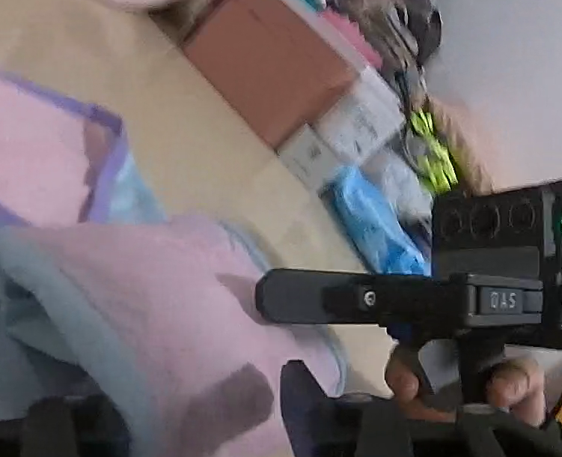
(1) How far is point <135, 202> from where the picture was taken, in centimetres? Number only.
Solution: 28.1
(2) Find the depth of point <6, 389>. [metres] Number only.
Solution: 0.145
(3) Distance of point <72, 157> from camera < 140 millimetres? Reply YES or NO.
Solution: NO
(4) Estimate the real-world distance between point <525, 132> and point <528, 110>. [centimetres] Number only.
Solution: 4.9
